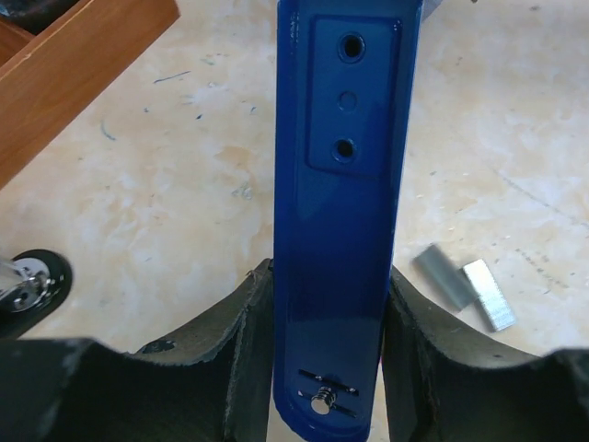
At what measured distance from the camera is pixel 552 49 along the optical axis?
0.26 m

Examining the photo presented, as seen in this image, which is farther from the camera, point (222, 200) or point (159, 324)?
point (222, 200)

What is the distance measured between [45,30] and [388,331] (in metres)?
0.24

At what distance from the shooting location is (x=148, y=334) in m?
0.21

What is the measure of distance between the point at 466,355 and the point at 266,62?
248 mm

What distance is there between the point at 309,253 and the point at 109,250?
0.519ft

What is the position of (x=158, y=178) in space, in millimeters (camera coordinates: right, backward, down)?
(-80, -245, -26)

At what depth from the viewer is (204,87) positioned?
0.27 metres

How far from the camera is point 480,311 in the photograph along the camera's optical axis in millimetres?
200

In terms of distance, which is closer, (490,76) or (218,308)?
(218,308)

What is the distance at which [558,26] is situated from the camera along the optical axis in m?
0.26

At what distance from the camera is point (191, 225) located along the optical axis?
9.14 inches

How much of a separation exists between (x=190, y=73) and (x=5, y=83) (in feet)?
0.33

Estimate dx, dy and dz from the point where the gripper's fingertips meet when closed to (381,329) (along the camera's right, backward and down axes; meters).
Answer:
(0.013, 0.032, 0.013)

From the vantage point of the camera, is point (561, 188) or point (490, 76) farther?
point (490, 76)

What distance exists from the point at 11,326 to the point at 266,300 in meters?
0.18

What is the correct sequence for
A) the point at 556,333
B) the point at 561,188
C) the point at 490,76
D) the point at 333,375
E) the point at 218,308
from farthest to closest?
the point at 490,76
the point at 561,188
the point at 556,333
the point at 333,375
the point at 218,308

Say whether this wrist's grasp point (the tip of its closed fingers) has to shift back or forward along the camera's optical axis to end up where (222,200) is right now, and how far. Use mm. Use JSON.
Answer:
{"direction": "forward", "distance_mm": 87}

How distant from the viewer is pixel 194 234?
0.754 feet

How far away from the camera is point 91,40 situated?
245mm

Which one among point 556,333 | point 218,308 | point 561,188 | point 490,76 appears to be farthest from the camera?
point 490,76

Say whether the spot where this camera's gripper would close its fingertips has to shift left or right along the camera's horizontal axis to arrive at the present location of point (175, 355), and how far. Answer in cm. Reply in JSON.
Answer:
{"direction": "left", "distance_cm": 3.3}

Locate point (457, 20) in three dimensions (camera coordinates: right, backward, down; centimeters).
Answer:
(11.6, -27.1, -14.2)

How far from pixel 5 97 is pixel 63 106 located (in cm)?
3.4

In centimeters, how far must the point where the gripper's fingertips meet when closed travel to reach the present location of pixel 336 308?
3.2

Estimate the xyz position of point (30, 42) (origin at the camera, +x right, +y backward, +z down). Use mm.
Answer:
(-140, -223, -95)

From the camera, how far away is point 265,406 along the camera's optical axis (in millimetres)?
102
